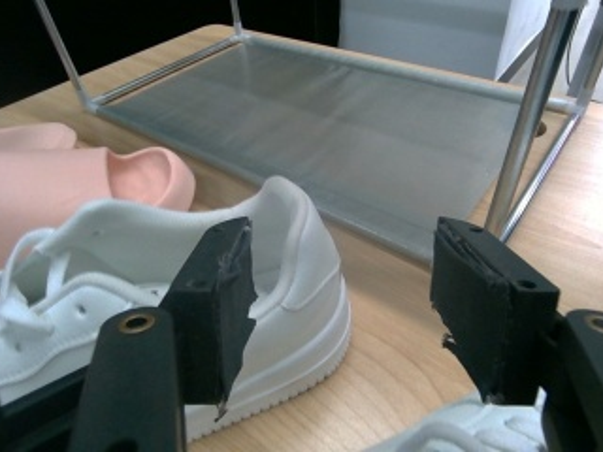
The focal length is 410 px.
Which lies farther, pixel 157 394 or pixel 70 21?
pixel 70 21

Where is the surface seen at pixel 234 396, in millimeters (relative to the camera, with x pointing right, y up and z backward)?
(-32, -81, -195)

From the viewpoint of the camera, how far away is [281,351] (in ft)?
0.617

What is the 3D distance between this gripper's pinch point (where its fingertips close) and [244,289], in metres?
0.032

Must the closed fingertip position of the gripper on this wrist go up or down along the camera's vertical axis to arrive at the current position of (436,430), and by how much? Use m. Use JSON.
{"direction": "down", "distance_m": 0.045}

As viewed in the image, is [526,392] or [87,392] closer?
[87,392]

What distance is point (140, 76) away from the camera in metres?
0.561

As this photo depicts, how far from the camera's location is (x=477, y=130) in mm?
384

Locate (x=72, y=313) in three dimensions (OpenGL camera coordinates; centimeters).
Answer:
(-8.6, -3.3, -15.4)

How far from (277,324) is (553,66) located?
154 millimetres

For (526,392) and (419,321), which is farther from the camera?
(419,321)

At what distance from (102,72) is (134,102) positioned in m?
0.146

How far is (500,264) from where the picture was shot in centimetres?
7.9

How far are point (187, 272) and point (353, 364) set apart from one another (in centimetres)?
17.3

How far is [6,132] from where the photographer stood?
0.423 metres

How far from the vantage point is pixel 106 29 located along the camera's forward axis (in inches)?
43.71

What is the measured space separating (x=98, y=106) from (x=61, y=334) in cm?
41.0

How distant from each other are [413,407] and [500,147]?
254mm

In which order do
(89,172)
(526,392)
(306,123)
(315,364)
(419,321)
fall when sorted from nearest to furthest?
(526,392) < (315,364) < (419,321) < (89,172) < (306,123)

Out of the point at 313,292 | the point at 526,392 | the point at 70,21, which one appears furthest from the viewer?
the point at 70,21

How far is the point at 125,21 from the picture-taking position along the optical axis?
1.142m

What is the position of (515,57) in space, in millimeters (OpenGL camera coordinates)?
(910, 717, -1714)

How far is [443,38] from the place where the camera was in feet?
5.328

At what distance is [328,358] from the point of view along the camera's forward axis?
0.214 meters

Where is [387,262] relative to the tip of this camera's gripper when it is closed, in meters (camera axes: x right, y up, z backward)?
(0.048, -0.017, -0.168)

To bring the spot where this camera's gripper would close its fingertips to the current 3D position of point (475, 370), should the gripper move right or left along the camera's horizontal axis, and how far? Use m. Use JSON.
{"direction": "right", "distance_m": 0.025}
